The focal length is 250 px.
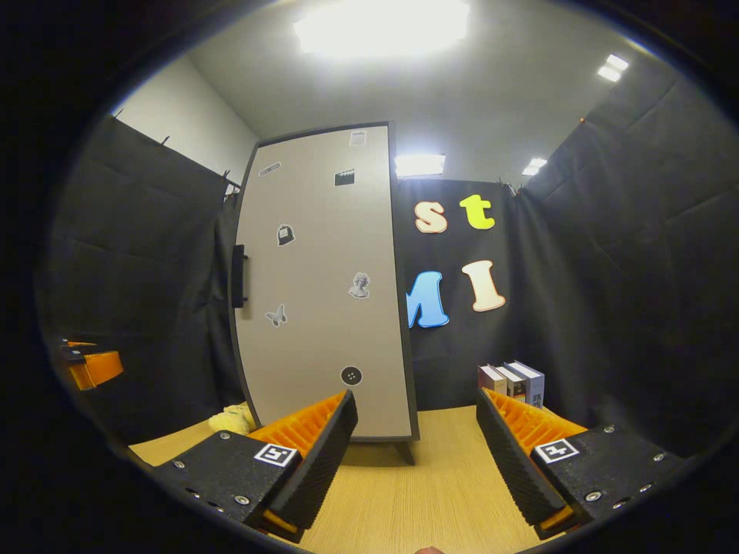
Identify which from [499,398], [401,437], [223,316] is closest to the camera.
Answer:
[499,398]

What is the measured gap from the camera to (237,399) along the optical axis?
1.00 m

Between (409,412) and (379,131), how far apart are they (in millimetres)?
730

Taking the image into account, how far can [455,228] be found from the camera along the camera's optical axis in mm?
1321

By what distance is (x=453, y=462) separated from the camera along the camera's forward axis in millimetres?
457

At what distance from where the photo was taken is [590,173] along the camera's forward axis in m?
0.59

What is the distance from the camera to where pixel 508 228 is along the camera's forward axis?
3.940 feet

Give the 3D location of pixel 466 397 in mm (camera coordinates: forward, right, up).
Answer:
(1045, 473, -706)

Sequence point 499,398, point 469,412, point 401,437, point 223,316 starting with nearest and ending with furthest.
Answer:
1. point 499,398
2. point 401,437
3. point 469,412
4. point 223,316

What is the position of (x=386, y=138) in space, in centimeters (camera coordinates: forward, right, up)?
(50.8, 2.6, 37.8)

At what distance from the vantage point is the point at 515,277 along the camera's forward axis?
3.651ft

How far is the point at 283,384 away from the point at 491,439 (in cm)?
47.0

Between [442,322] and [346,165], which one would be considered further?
[442,322]

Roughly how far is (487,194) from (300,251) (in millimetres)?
1296

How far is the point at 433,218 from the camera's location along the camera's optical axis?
1.36 metres

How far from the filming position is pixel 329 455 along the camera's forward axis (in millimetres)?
89

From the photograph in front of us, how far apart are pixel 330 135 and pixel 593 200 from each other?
3.143 feet

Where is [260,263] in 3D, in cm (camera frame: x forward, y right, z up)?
(50.3, -24.1, 3.4)

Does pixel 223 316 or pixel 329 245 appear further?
pixel 223 316

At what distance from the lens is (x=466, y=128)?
1895mm

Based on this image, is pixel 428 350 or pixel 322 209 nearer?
pixel 322 209

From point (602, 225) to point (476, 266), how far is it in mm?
682

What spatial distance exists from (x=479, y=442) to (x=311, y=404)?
51.7 centimetres
